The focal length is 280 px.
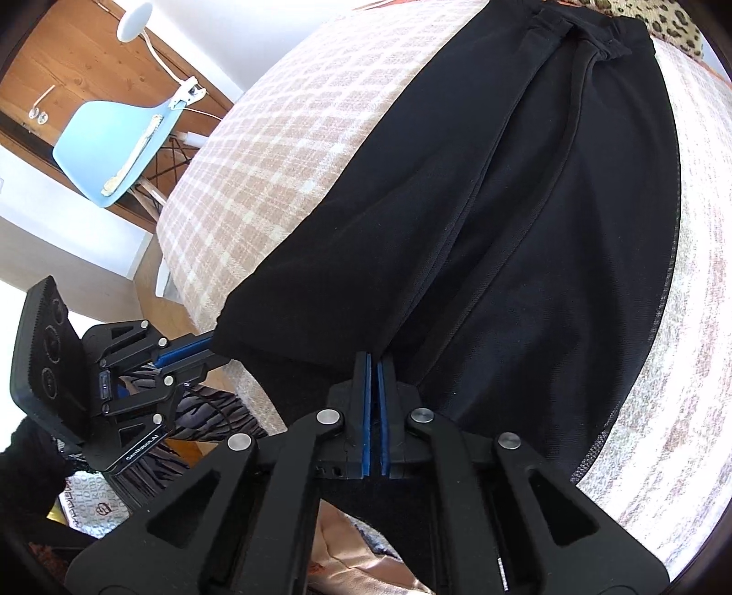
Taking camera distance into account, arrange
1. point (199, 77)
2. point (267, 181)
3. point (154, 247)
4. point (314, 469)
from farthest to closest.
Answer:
1. point (154, 247)
2. point (199, 77)
3. point (267, 181)
4. point (314, 469)

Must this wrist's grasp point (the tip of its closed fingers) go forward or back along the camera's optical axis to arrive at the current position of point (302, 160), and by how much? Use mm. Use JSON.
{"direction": "forward", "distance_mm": 79}

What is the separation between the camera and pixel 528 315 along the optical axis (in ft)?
0.348

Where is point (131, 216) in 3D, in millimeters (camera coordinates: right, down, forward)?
(-1334, -410, 1128)

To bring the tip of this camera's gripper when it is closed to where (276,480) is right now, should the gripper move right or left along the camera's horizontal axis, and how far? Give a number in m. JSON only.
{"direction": "left", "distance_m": 0.022}

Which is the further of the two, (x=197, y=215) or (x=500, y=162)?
(x=197, y=215)

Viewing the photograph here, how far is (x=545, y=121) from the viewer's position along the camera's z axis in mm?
122

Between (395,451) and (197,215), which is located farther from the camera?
(197,215)

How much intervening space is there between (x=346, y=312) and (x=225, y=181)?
9.38 inches

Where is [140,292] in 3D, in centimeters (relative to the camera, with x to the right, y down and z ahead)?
(-140.2, 2.2, 131.8)

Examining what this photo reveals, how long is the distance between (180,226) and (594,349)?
16.34 inches

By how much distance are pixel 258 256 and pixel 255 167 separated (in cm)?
11.1

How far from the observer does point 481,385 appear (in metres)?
0.106

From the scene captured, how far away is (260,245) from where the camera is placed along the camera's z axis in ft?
0.649

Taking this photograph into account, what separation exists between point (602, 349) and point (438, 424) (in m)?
0.081

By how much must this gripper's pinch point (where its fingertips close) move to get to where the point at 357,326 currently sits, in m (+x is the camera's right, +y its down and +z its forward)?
(-0.006, -0.019, 0.002)

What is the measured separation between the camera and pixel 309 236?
6.56 inches

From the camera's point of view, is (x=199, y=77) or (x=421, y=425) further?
(x=199, y=77)

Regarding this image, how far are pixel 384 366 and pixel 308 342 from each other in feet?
0.156

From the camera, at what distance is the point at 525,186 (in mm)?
118

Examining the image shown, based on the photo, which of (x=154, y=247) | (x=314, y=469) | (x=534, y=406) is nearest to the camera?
(x=314, y=469)

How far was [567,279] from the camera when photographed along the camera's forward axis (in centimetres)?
10.2

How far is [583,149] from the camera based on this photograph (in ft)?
0.346

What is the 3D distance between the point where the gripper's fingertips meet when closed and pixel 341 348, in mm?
16

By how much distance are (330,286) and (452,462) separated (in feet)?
0.340

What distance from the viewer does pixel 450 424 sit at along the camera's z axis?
73 mm

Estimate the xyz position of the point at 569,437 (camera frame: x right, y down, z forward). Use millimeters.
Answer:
(84, 61, 82)
